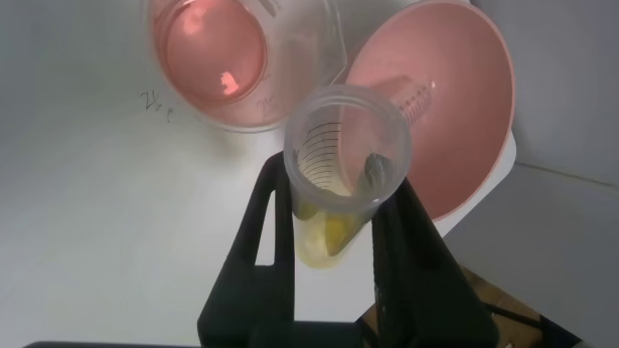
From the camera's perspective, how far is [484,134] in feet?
0.854

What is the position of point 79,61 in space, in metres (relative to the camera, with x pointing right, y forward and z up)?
(-0.138, 0.191, 0.067)

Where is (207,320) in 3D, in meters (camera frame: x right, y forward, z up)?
(-0.022, 0.069, -0.031)

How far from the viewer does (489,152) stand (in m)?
0.256

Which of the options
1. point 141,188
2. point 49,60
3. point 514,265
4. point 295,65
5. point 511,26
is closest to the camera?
point 49,60

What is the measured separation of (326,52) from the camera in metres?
0.251

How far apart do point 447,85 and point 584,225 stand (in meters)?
0.265

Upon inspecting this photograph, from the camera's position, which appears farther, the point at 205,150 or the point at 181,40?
the point at 205,150

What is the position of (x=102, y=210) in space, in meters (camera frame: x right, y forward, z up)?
(-0.141, 0.217, -0.025)

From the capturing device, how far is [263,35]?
9.02 inches

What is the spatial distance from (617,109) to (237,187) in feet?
1.006

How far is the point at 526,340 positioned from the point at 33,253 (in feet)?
7.072

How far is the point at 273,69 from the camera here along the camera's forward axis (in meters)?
0.238

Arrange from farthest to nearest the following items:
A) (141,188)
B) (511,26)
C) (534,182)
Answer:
(534,182) → (511,26) → (141,188)

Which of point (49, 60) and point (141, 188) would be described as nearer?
point (49, 60)

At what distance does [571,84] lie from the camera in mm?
278

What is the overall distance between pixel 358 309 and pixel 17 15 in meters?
0.352

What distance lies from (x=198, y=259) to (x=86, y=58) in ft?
0.518

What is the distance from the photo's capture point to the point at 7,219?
0.647 feet

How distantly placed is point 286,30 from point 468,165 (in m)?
0.175

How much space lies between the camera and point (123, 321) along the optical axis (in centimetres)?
24.4

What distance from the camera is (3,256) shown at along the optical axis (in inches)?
7.93

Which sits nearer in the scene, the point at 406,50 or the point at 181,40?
the point at 181,40
